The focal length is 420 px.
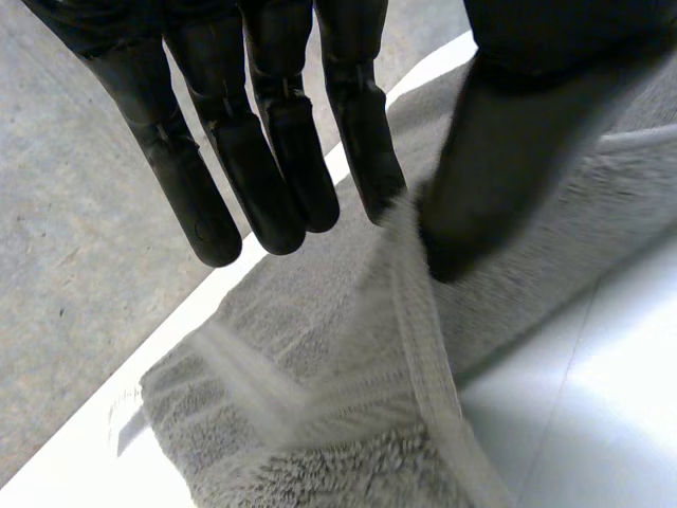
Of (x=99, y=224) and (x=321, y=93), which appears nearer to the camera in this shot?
(x=99, y=224)

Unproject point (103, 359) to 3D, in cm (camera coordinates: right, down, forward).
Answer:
(-30.7, 13.2, 53.5)

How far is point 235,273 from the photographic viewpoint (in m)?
0.55

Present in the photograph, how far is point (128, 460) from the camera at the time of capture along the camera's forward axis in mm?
336

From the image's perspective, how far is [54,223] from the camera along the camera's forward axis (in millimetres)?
513

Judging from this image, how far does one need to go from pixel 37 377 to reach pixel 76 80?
0.38 m

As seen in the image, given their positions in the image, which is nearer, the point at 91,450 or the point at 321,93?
the point at 91,450

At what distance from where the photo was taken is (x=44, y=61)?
0.52 m

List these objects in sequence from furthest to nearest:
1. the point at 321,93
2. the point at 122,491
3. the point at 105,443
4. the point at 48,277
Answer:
the point at 321,93, the point at 48,277, the point at 105,443, the point at 122,491

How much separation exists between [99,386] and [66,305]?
0.11 meters

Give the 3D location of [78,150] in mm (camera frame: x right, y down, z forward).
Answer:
(-338, -138, 533)

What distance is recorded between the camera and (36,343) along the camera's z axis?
19.49 inches

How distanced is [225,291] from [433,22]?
0.84 metres

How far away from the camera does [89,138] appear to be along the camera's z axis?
21.30 inches

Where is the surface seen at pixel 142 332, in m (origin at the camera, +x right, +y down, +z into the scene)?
(-0.269, 0.103, 0.564)

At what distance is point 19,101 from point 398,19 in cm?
73.7

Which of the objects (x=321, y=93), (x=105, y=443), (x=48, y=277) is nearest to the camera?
(x=105, y=443)

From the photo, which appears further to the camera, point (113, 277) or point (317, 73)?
point (317, 73)

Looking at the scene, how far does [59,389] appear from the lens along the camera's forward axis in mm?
506

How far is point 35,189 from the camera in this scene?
0.50 meters

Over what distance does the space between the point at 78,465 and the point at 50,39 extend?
0.51m

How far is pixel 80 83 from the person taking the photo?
0.54m

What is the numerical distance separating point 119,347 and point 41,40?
40.1 centimetres
